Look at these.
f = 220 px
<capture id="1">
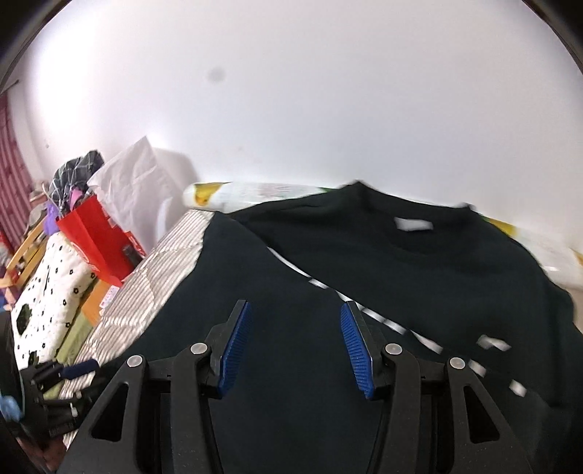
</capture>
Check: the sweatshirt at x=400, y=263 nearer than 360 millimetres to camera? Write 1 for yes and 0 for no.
1
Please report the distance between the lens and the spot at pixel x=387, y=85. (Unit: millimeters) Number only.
200
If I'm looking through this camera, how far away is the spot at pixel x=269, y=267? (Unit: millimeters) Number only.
252
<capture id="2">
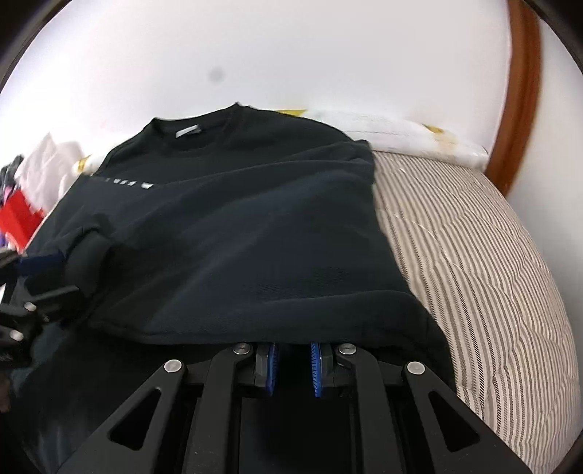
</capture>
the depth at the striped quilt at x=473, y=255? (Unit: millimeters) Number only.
167
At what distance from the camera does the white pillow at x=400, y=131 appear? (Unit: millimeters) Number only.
285
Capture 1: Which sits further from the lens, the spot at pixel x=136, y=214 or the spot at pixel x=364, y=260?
spot at pixel x=136, y=214
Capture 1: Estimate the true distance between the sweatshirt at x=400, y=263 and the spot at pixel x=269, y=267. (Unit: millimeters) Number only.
150
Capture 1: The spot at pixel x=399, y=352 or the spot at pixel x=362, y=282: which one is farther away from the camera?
spot at pixel x=362, y=282
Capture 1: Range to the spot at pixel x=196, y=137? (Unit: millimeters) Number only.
348
